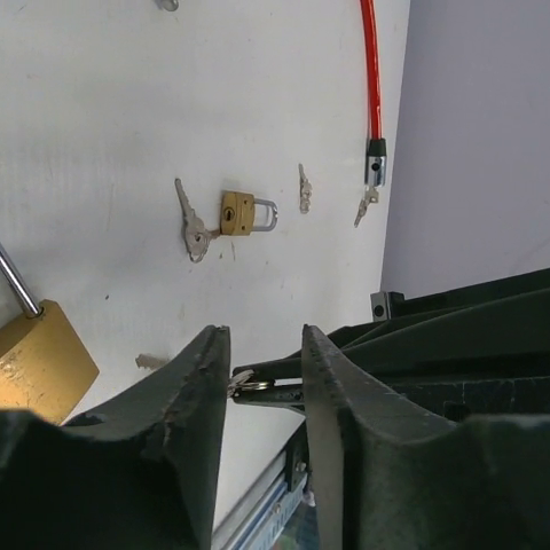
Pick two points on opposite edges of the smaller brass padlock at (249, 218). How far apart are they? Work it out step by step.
Actual size ~ 2.8 cm
Endpoints: (249, 194), (249, 234)
Size in pixels = 234 - 194 = 40 px
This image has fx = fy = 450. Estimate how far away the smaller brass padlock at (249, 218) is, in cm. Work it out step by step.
Depth = focal length * actual size / size in pixels = 450 * 2.8 / 40 = 31.5 cm
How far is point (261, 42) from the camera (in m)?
0.317
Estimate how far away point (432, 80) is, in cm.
70.7
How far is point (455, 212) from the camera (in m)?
0.735
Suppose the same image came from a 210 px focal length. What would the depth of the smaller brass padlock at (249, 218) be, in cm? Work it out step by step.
Depth = focal length * actual size / size in pixels = 210 * 2.8 / 40 = 14.7 cm
